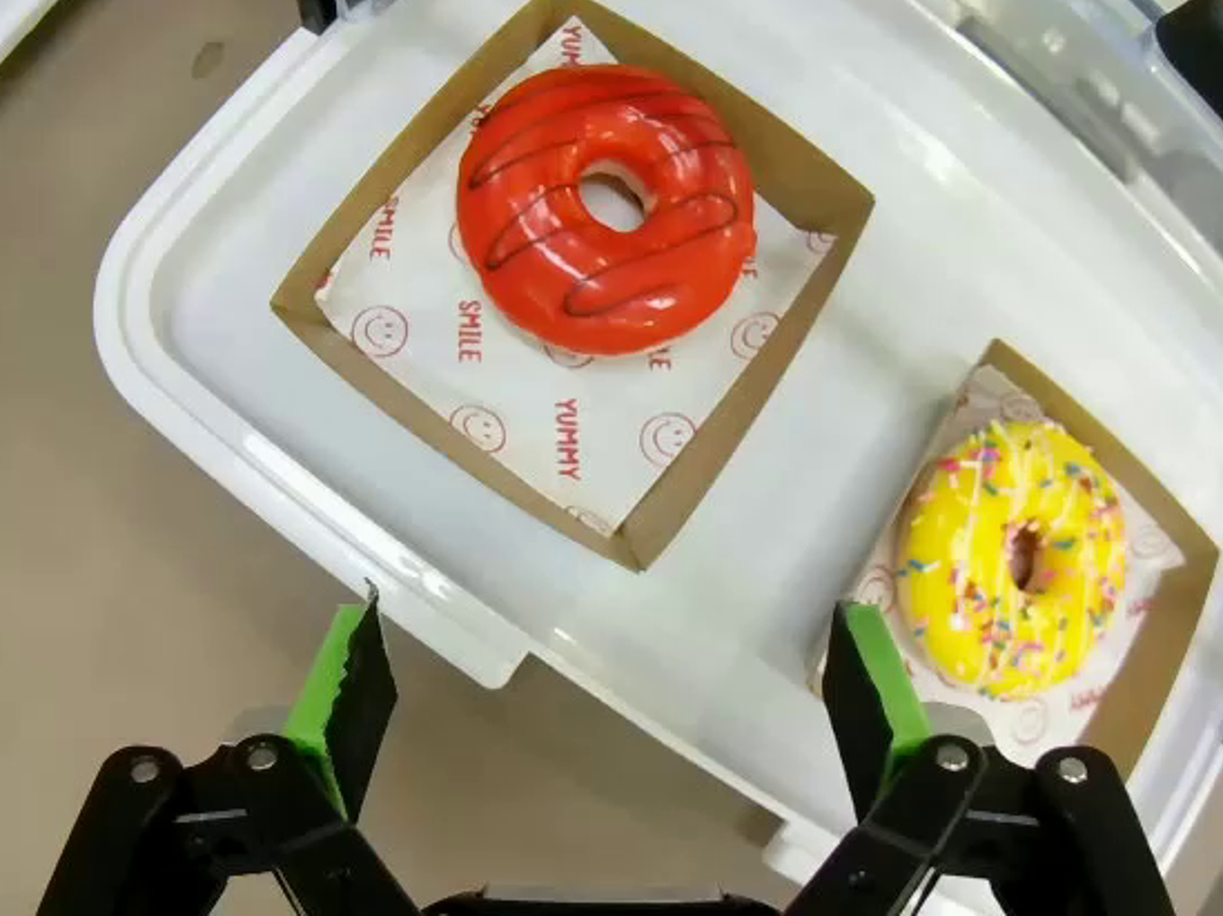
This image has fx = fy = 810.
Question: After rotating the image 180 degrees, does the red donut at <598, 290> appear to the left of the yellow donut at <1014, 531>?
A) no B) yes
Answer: A) no

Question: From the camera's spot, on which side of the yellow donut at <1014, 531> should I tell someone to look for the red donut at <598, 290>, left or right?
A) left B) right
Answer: A) left

